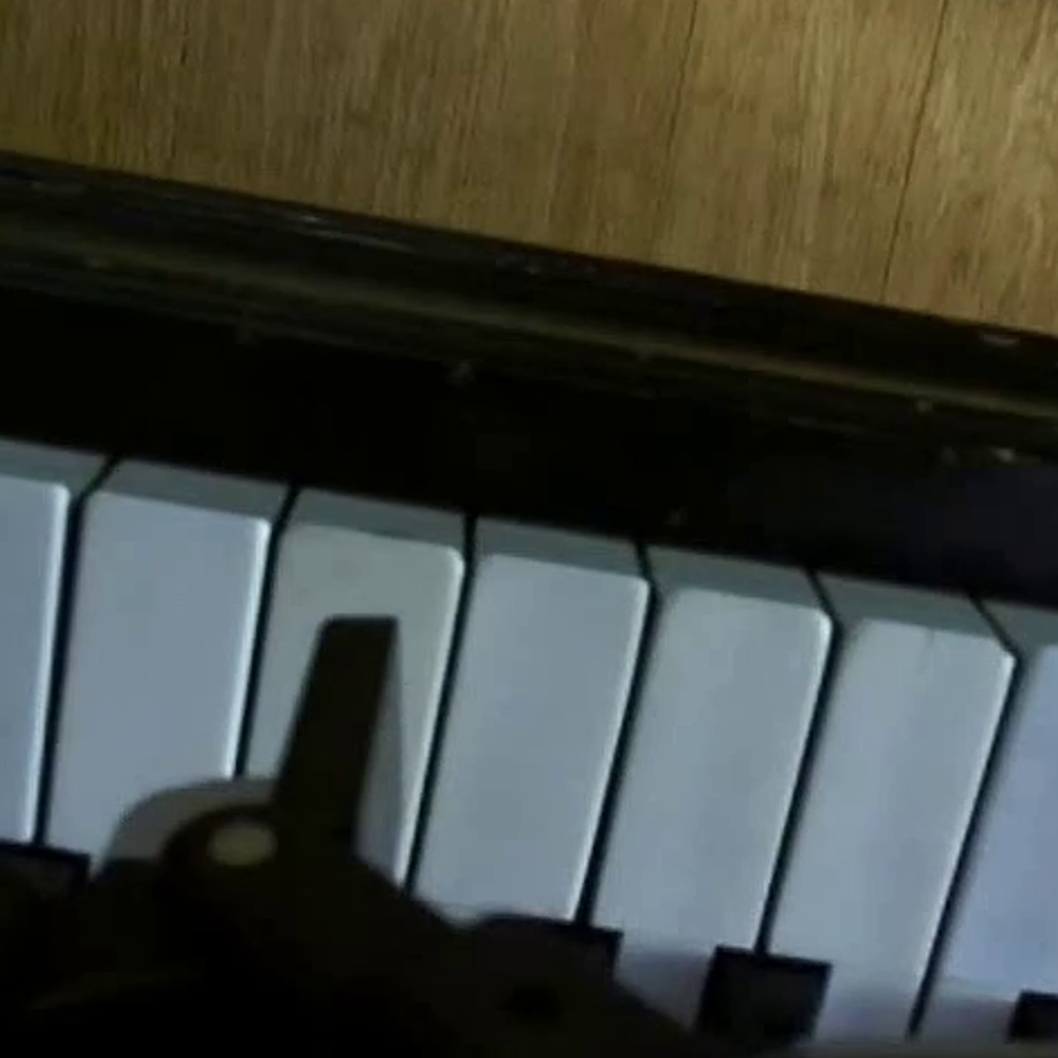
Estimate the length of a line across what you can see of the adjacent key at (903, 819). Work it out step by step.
Physical span ≈ 2.2 cm
Opposite edges: (797, 803), (963, 829)
Span in the image = √((963 − 797)² + (829 − 803)²) = 168 px
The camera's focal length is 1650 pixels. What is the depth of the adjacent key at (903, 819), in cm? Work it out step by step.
Distance from the camera = focal length × physical span ÷ span in the image = 1650 × 2.2 ÷ 168 = 21.6 cm
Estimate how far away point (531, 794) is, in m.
0.207
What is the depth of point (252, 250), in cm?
23.2
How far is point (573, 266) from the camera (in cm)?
25.1
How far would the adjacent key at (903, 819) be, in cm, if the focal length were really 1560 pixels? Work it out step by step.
Distance from the camera = focal length × physical span ÷ span in the image = 1560 × 2.2 ÷ 168 = 20.4 cm
